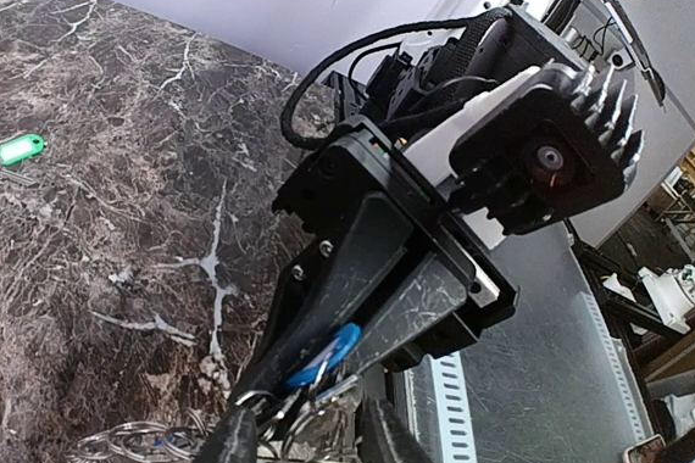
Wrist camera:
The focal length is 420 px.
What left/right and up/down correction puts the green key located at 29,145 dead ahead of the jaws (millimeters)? You point straight at the green key located at 29,145 after moving 231 millimeters left and 7 millimeters up.
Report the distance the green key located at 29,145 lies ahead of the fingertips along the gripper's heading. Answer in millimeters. In the pointing direction, the distance still to close between the jaws and the green key located at 29,145 is 229 millimeters.
